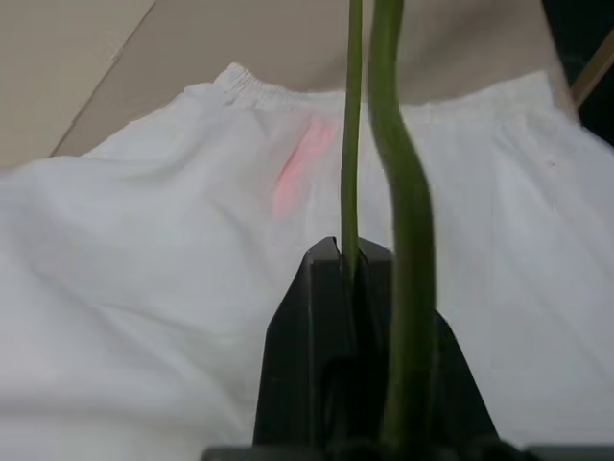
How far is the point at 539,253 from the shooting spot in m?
0.227

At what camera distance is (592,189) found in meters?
0.250

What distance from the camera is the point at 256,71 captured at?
34.1 centimetres

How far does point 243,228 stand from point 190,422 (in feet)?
0.367

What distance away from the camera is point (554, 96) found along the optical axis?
32.0 centimetres

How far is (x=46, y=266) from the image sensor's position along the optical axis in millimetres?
226

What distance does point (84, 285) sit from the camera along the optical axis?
221 millimetres

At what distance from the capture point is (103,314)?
8.32 inches

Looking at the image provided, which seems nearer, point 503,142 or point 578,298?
point 578,298

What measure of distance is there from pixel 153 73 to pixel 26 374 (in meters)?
0.268

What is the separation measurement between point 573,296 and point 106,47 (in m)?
0.443

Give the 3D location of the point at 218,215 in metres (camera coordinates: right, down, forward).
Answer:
(-0.057, -0.010, 0.244)

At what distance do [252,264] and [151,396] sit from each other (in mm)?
87

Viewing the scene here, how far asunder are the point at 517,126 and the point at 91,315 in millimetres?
309

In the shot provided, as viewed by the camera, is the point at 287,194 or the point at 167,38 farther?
the point at 167,38

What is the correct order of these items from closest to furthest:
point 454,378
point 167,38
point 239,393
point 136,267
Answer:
point 454,378 → point 239,393 → point 136,267 → point 167,38

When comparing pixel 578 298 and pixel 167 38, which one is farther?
pixel 167 38

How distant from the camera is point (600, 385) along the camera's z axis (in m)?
0.193

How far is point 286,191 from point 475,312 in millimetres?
136

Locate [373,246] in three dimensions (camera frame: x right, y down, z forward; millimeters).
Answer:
(14, 3, 83)

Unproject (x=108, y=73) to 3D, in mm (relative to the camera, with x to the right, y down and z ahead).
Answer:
(-186, -148, 352)

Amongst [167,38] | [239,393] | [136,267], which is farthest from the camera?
[167,38]

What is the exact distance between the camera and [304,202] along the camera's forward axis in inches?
9.74
